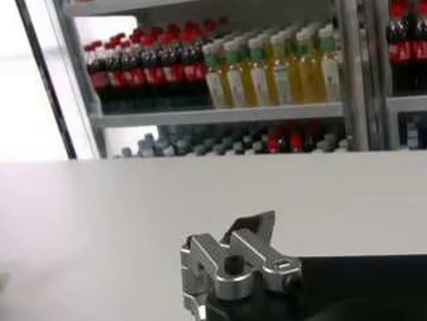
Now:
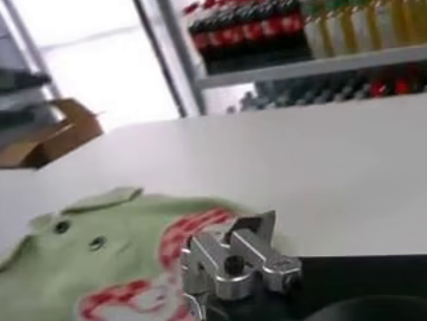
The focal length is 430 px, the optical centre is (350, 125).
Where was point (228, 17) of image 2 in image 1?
[130, 59]
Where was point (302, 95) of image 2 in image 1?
[201, 141]
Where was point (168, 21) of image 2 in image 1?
[72, 55]
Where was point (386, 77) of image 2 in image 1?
[283, 130]
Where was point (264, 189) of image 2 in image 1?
[115, 238]
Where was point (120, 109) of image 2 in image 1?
[6, 140]
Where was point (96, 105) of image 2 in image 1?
out of view
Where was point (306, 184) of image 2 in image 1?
[155, 234]
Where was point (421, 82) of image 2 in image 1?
[316, 137]
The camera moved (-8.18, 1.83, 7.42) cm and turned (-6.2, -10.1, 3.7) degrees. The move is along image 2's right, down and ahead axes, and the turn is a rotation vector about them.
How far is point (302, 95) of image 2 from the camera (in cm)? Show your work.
Match in image 1: (201, 141)
Lens distortion: small
With the camera's turn undone = (201, 141) rotated by (6.2, 10.1, -3.7) degrees = (282, 101)
Shift in x = 282 - 302 = -20 px
Pixels from centre = 282 - 350 = -68 px
Depth = (focal length * move right - pixels from centre * move ahead) / shift = (430 * (-8.18) - (-68) * 7.42) / (-20) = (-3517.4 - (-504.56)) / (-20) = -3012.84 / (-20) = 150.6 cm
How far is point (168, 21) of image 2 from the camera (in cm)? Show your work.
Match in image 1: (72, 55)
Lens distortion: small
With the camera's turn undone = (72, 55) rotated by (6.2, 10.1, -3.7) degrees = (160, 30)
Shift in y = 30 - 21 = 9 px, too small to triangulate
Depth by eye: about 220.8 cm
